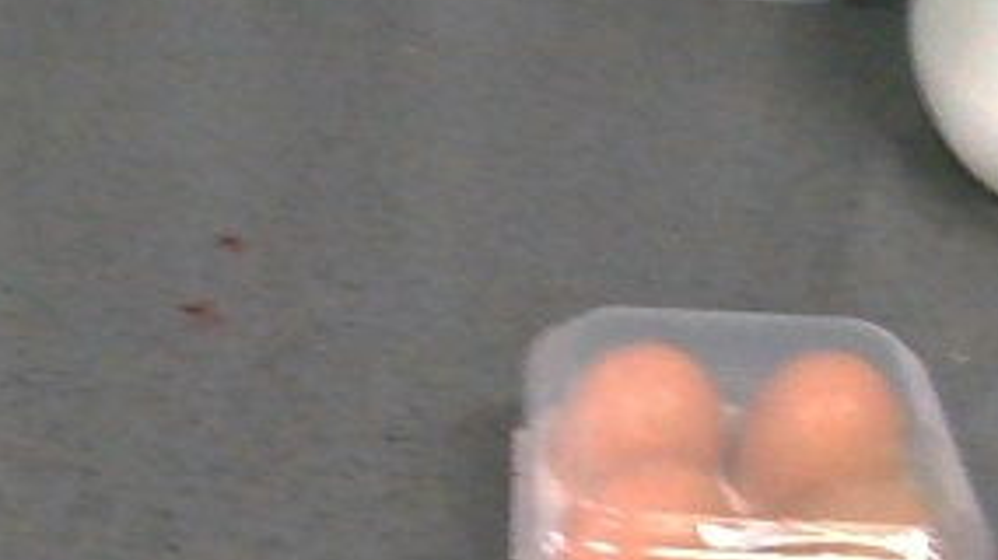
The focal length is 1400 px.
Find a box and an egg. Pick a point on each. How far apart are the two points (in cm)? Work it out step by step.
Box: pixel (744, 470), depth ≈ 32.6 cm
Egg: pixel (821, 425), depth ≈ 33.3 cm
Gap across the image ≈ 2.3 cm
Depth gap = 33.3 − 32.6 = 0.7 cm
Straight-line distance = √(gap across the image² + depth gap²) = √(2.3² + 0.7²) = 2.4 cm
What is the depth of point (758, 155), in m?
0.580
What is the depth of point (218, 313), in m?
0.466
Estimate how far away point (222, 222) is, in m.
0.518
